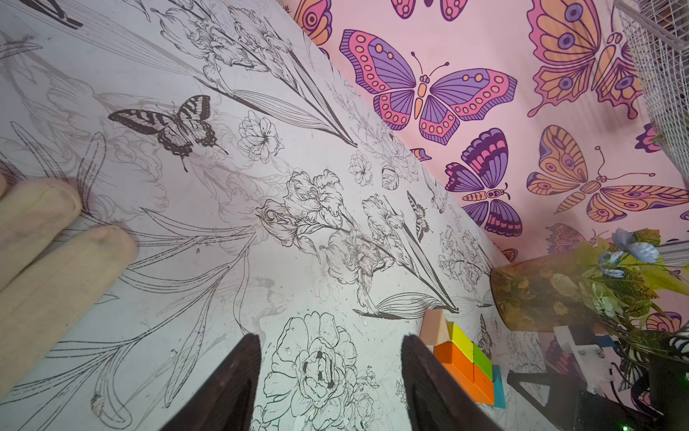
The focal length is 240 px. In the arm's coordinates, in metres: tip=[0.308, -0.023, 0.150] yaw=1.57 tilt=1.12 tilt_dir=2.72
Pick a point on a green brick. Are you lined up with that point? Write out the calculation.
Green brick: at (482, 361)
Going straight down, the gripper lands at: (219, 350)
Error right in the image ≈ 0.396 m
Error up in the image ≈ -0.015 m
Image right, in the arm's axes = (cos(yaw), sin(yaw)) = (cos(1.57), sin(1.57)) = (0.001, 1.000)
Image up, in the arm's axes = (-sin(yaw), cos(yaw)) = (-1.000, 0.001)
Move = error right × image right + error up × image up = 0.396 × (0.001, 1.000) + (-0.015) × (-1.000, 0.001) = (0.015, 0.396) m
Goal = tip + move = (0.308, -0.023) + (0.015, 0.396) = (0.323, 0.373) m
Length of the move = √(0.015² + 0.396²) = 0.396 m
Lined up (within 0.02 m)? 0.396 ≥ 0.02, so no
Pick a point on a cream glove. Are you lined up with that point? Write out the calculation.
Cream glove: at (51, 288)
Going straight down, the gripper lands at: (219, 350)
Error right in the image ≈ -0.103 m
Error up in the image ≈ 0.029 m
Image right, in the arm's axes = (cos(yaw), sin(yaw)) = (cos(1.57), sin(1.57)) = (0.001, 1.000)
Image up, in the arm's axes = (-sin(yaw), cos(yaw)) = (-1.000, 0.001)
Move = error right × image right + error up × image up = -0.103 × (0.001, 1.000) + 0.029 × (-1.000, 0.001) = (-0.029, -0.103) m
Goal = tip + move = (0.308, -0.023) + (-0.029, -0.103) = (0.279, -0.126) m
Length of the move = √((-0.029)² + (-0.103)²) = 0.107 m
Lined up (within 0.02 m)? 0.107 ≥ 0.02, so no
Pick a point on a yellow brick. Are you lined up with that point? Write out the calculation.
Yellow brick: at (458, 337)
Going straight down, the gripper lands at: (219, 350)
Error right in the image ≈ 0.334 m
Error up in the image ≈ 0.016 m
Image right, in the arm's axes = (cos(yaw), sin(yaw)) = (cos(1.57), sin(1.57)) = (0.001, 1.000)
Image up, in the arm's axes = (-sin(yaw), cos(yaw)) = (-1.000, 0.001)
Move = error right × image right + error up × image up = 0.334 × (0.001, 1.000) + 0.016 × (-1.000, 0.001) = (-0.016, 0.334) m
Goal = tip + move = (0.308, -0.023) + (-0.016, 0.334) = (0.292, 0.311) m
Length of the move = √((-0.016)² + 0.334²) = 0.334 m
Lined up (within 0.02 m)? 0.334 ≥ 0.02, so no
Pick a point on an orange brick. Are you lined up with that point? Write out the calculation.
Orange brick: at (482, 382)
Going straight down, the gripper lands at: (219, 350)
Error right in the image ≈ 0.380 m
Error up in the image ≈ -0.040 m
Image right, in the arm's axes = (cos(yaw), sin(yaw)) = (cos(1.57), sin(1.57)) = (0.001, 1.000)
Image up, in the arm's axes = (-sin(yaw), cos(yaw)) = (-1.000, 0.001)
Move = error right × image right + error up × image up = 0.380 × (0.001, 1.000) + (-0.040) × (-1.000, 0.001) = (0.040, 0.380) m
Goal = tip + move = (0.308, -0.023) + (0.040, 0.380) = (0.348, 0.357) m
Length of the move = √(0.040² + 0.380²) = 0.382 m
Lined up (within 0.02 m)? 0.382 ≥ 0.02, so no
